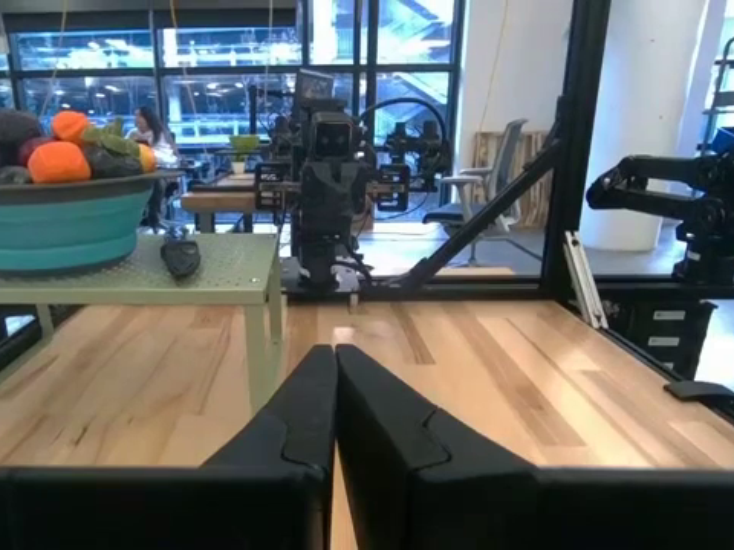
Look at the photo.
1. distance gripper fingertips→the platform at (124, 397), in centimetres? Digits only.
43.3
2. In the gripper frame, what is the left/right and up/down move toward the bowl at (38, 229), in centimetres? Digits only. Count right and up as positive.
(-21.4, -4.0)
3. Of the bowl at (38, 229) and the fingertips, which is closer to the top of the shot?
the bowl at (38, 229)
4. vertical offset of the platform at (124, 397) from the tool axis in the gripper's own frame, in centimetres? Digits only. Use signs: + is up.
-22.2
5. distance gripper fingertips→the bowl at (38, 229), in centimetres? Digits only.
35.7
